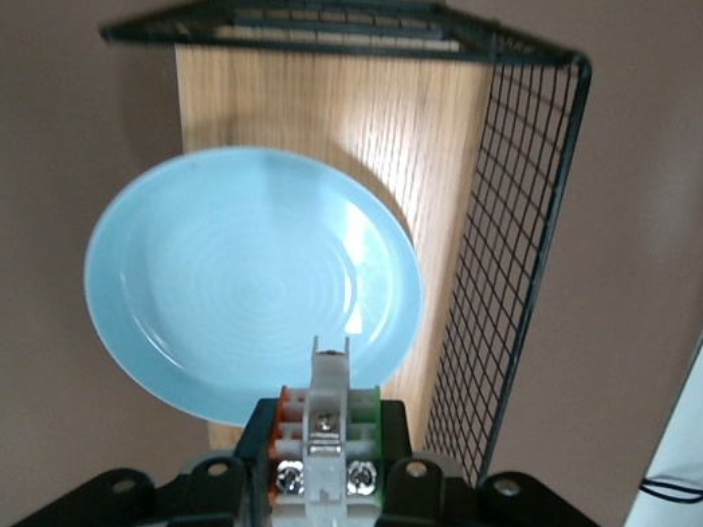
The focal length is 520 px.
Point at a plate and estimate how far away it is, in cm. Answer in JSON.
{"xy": [231, 256], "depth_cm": 29.6}
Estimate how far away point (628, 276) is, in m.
0.50
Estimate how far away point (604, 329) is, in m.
0.53
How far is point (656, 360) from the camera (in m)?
0.56
